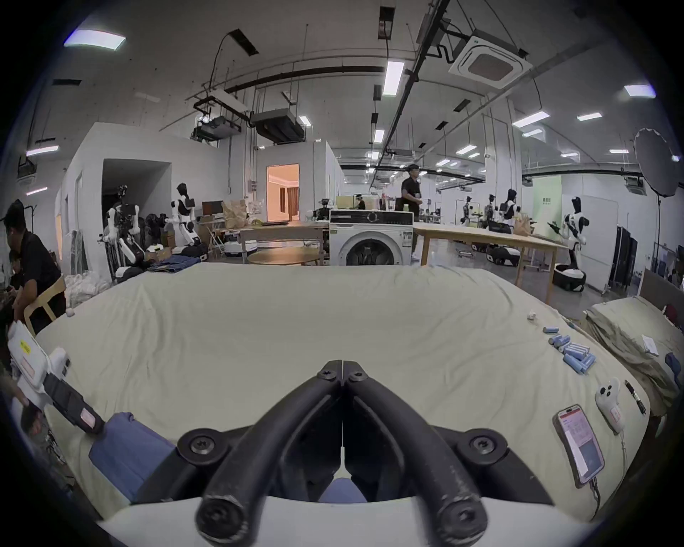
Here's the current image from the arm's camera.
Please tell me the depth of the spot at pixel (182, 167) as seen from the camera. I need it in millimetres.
Maybe 3550 millimetres.
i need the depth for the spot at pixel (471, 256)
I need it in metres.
3.830 metres or so.
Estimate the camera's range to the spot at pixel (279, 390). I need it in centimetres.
About 27.9 centimetres from the camera.
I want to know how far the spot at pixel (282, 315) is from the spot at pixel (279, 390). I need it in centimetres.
Roughly 25.4 centimetres in a straight line.
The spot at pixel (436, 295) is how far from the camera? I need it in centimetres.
Close to 63.3 centimetres.
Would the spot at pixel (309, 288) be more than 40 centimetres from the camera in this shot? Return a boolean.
true
